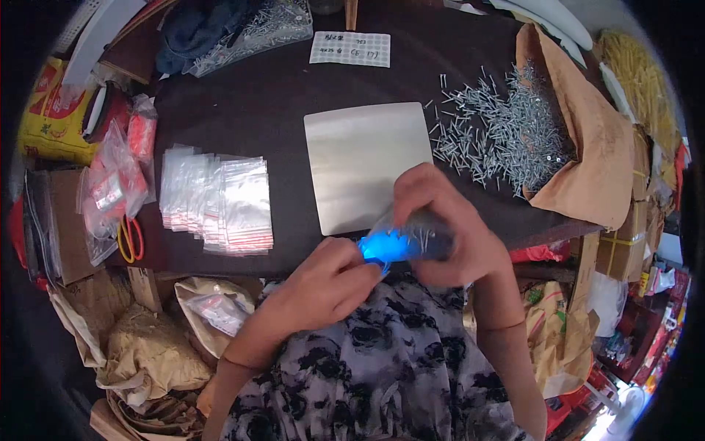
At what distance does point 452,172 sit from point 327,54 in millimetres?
271

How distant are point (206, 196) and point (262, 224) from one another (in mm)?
106

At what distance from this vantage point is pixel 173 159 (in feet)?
0.946

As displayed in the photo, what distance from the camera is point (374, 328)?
27.4 centimetres

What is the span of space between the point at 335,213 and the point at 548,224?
18.62 inches

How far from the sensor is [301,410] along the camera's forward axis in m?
0.156

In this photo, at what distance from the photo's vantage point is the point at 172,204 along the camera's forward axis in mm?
290

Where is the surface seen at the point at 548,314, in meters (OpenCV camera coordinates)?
(0.615, 0.301, 0.459)

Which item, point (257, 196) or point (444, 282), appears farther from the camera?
point (257, 196)

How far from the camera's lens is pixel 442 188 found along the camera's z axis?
0.167 m

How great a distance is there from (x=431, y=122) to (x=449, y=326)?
293mm

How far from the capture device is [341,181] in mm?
506

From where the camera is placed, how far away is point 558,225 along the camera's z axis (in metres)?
0.329

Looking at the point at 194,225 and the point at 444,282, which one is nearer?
the point at 444,282

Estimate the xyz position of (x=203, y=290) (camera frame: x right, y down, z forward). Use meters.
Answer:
(-0.339, 0.162, 0.412)

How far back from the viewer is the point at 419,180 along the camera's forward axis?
174mm

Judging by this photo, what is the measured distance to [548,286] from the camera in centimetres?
48.2

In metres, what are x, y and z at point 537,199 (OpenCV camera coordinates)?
(0.324, -0.035, 0.296)

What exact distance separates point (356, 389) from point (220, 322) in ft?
1.342

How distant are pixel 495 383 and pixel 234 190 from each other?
0.424 metres
